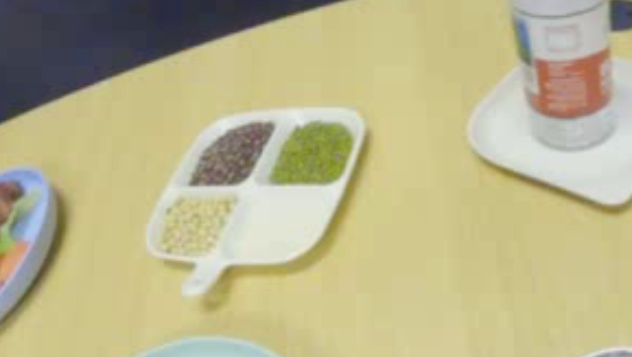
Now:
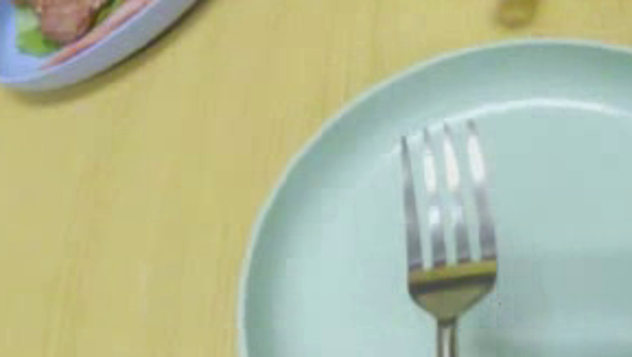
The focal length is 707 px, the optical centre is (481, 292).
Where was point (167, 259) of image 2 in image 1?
out of view
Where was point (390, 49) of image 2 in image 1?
[137, 330]
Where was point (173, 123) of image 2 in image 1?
out of view
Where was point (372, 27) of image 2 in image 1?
[129, 311]
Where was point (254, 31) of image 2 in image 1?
[65, 311]
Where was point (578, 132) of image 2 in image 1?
out of view
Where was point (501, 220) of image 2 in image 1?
out of view
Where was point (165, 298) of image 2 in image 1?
out of view
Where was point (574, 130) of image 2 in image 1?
out of view
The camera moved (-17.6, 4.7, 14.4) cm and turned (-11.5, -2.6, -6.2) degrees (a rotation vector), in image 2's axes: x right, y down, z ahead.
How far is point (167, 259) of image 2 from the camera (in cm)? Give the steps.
In image 1: out of view, so can't triangulate
Depth by eye ≈ 28.7 cm
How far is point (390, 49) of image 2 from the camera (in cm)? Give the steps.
In image 1: (137, 330)
Lens distortion: too large to triangulate
Depth by eye ≈ 31.9 cm
